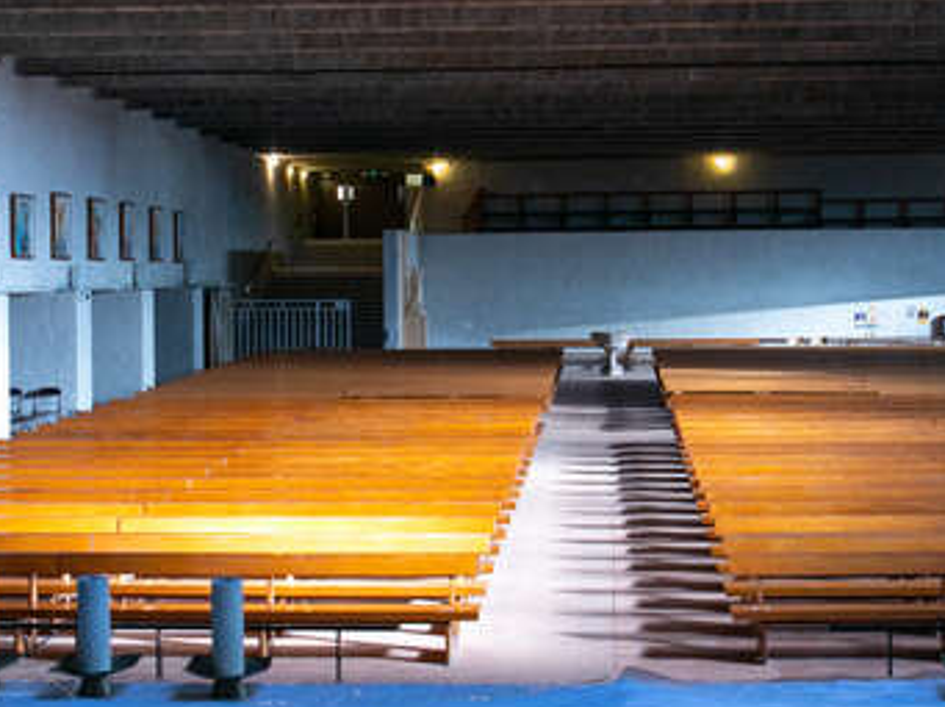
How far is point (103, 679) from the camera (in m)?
3.350
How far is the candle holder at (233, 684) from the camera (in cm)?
359.8
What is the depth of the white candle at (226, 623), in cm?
389.1
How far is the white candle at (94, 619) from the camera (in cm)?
348.6
